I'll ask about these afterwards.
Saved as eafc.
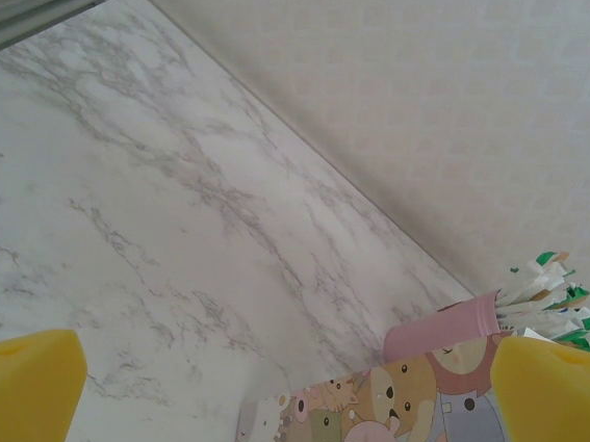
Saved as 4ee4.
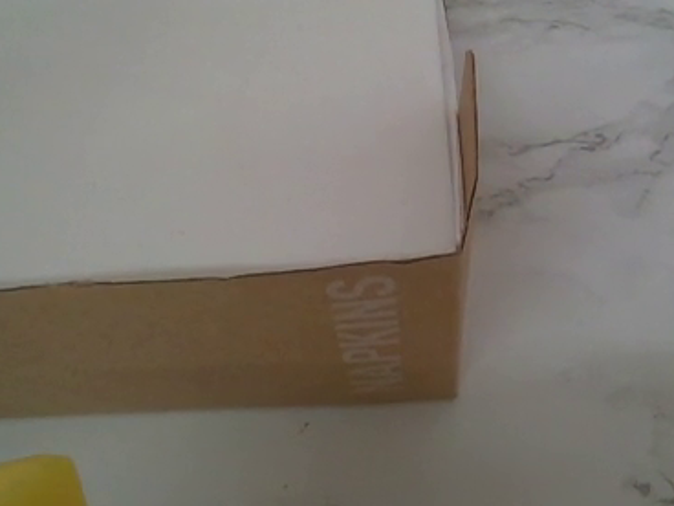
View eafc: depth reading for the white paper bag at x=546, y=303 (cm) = 40.4
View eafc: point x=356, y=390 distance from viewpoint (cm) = 26.7
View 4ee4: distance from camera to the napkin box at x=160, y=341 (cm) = 14.9
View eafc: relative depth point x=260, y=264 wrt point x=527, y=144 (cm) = -10.7
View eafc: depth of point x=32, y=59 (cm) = 40.0
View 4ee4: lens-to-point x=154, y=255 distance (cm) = 14.3
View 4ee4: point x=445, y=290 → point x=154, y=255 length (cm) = 5.5
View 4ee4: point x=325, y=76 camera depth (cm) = 17.3
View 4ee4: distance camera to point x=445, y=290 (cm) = 13.2
